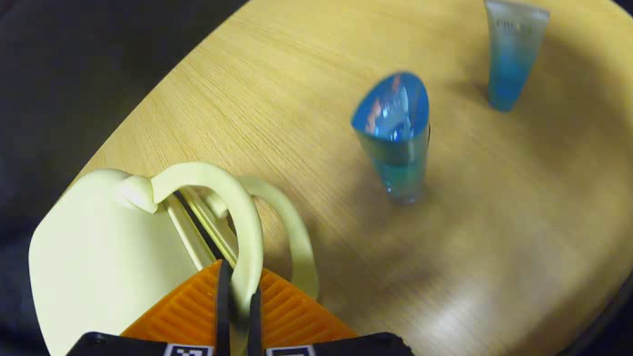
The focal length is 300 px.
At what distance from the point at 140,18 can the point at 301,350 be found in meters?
0.47

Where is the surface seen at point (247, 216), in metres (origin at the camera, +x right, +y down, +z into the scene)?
(-0.029, 0.020, 0.124)

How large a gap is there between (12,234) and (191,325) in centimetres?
66.5

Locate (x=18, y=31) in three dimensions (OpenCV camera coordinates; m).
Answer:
(-0.393, -0.221, 0.187)

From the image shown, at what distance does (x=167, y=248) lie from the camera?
0.13m

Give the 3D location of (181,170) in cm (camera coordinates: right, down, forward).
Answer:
(-6.7, -0.3, 13.4)

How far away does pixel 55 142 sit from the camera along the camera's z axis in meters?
0.35

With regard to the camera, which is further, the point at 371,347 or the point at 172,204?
the point at 172,204

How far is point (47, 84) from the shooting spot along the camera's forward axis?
0.920 ft

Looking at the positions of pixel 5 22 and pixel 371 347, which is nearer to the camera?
pixel 371 347

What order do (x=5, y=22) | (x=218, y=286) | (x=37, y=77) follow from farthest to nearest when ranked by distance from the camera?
1. (x=37, y=77)
2. (x=5, y=22)
3. (x=218, y=286)

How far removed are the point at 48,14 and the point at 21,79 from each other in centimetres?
12.8

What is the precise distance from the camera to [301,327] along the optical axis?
91 millimetres

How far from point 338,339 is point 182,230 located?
0.10 meters

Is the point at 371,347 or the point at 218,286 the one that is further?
the point at 218,286

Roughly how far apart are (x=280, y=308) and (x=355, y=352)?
0.04m

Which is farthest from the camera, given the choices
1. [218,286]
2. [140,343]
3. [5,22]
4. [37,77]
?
[37,77]

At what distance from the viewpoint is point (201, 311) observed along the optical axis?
9.1cm

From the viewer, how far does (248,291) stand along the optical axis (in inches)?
4.44

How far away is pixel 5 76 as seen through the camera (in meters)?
0.21

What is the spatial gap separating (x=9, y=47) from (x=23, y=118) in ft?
0.47

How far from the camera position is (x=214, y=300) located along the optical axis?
0.327ft

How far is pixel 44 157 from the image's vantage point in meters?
0.35
